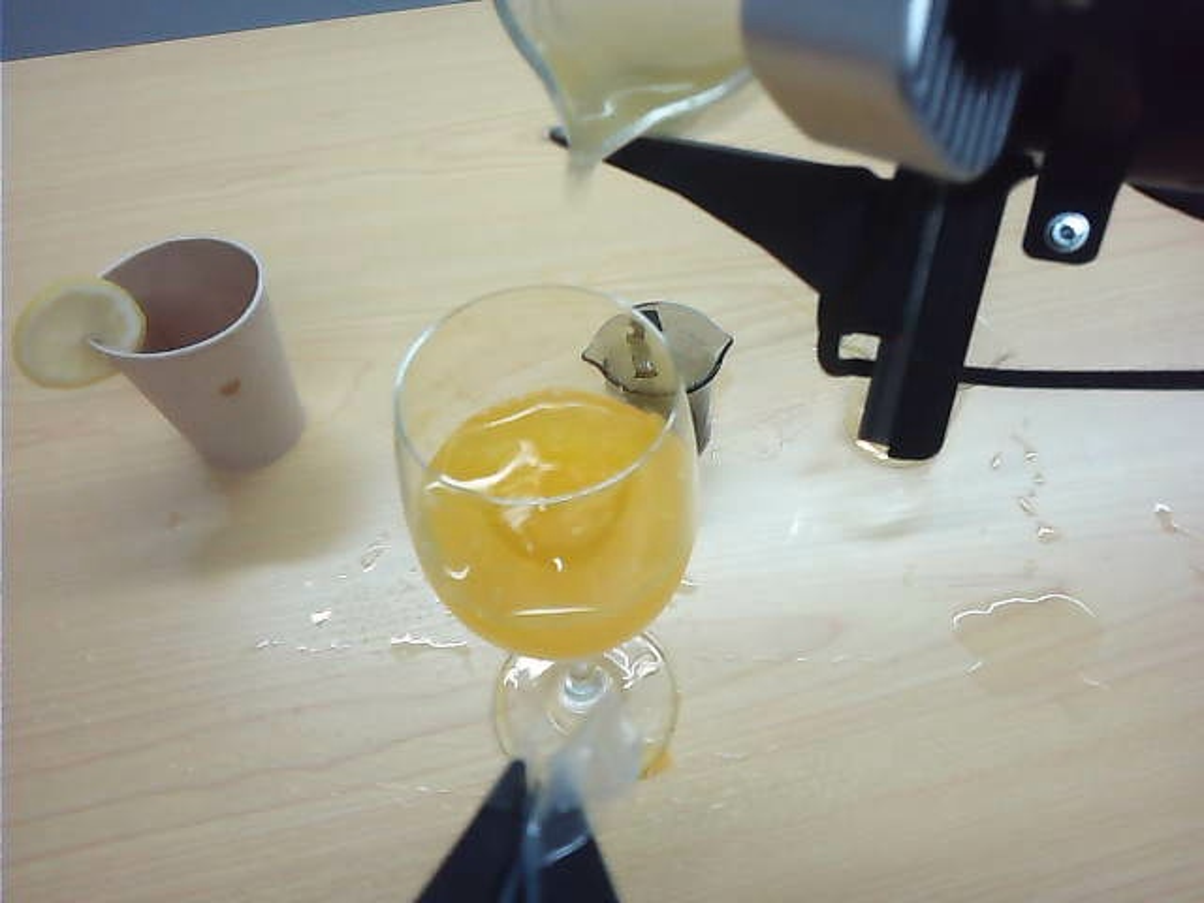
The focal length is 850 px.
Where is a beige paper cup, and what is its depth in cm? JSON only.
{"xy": [211, 365], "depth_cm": 35.7}
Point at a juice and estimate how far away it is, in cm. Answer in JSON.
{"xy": [554, 563], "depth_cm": 20.2}
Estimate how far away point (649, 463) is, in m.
0.21
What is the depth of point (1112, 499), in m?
0.40
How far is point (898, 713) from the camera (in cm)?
34.6
